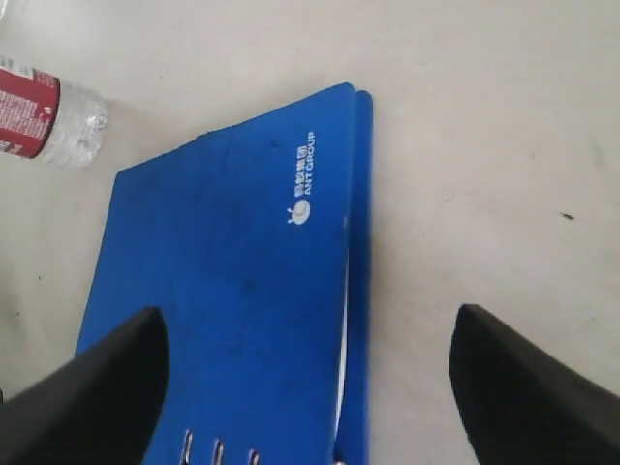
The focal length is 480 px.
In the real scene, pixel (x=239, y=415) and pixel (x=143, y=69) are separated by 260 mm, point to point.
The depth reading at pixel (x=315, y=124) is 185 mm.
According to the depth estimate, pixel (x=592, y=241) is 126 mm from the camera.
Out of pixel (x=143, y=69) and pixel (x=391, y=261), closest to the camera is pixel (x=391, y=261).
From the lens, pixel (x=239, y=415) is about 174 mm away.
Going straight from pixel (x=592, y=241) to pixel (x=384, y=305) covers 66 mm.
